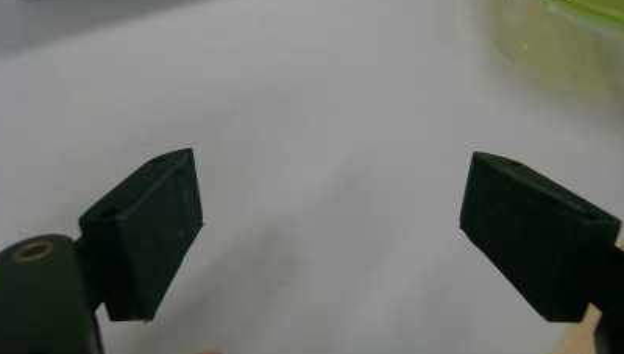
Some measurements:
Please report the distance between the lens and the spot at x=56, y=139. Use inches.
5.7in.

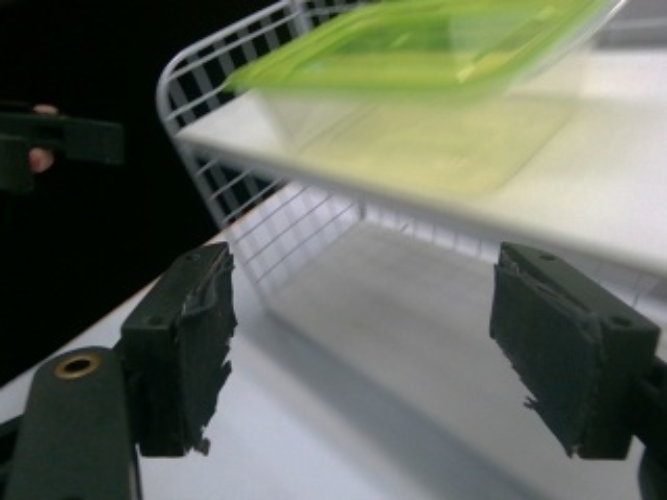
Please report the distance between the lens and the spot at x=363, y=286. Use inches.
17.3in.

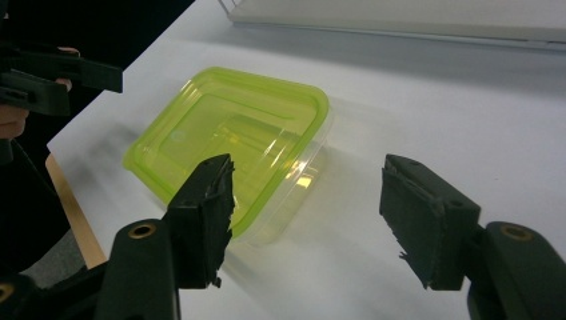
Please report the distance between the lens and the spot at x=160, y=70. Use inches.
16.4in.

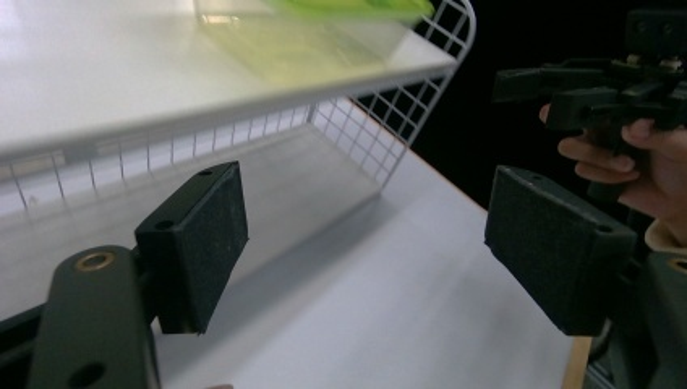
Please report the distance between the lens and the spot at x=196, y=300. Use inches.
3.0in.

